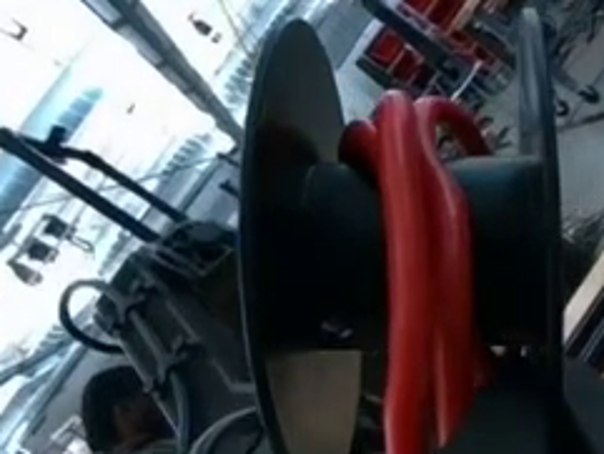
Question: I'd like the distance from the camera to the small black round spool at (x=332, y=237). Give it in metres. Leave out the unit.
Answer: 0.117

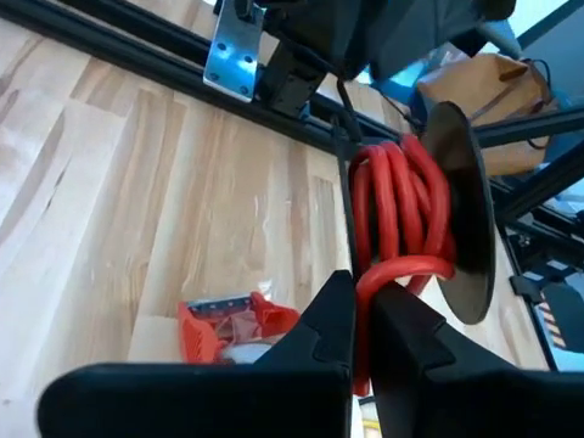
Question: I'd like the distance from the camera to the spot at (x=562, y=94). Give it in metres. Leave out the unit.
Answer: 1.088

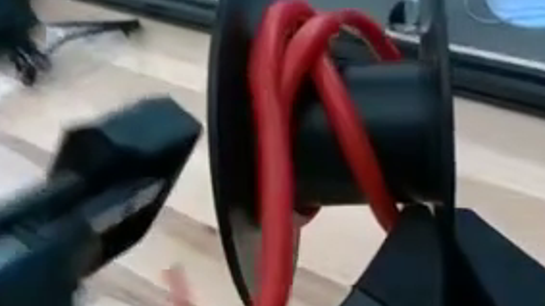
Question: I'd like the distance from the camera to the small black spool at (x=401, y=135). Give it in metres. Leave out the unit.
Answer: 0.107

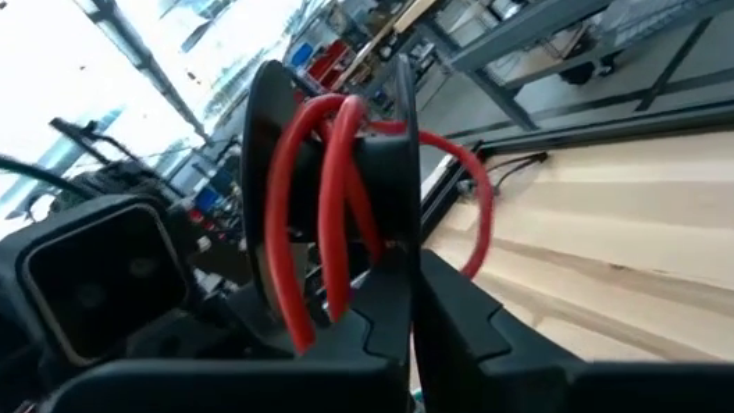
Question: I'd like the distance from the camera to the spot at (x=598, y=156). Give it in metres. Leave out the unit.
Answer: 0.480

